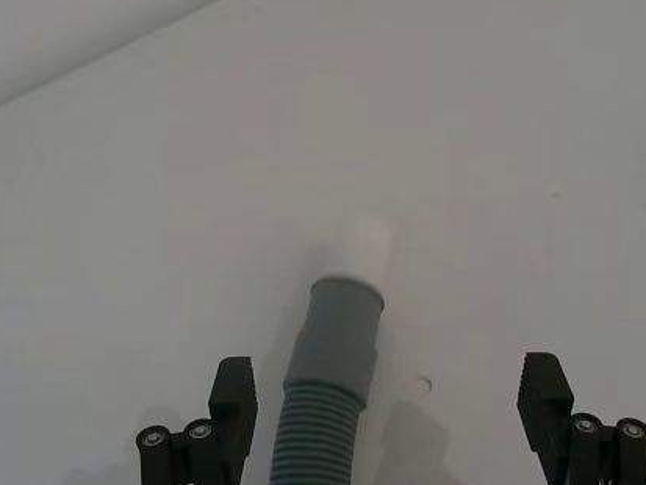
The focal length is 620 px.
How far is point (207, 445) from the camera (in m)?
0.14
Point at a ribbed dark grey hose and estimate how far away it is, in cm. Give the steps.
Pixel: (312, 452)
Edge pixels: (283, 391), (364, 407)
Span in pixels = sqrt((364 - 283)**2 + (407 - 391)**2) = 83 px
Real span ~ 2.4 cm
Depth = focal length * real span / span in pixels = 620 * 2.4 / 83 = 17.9 cm
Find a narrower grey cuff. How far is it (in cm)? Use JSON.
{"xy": [335, 334], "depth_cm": 18.4}
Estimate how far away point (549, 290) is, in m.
0.21
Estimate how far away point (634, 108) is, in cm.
24.8
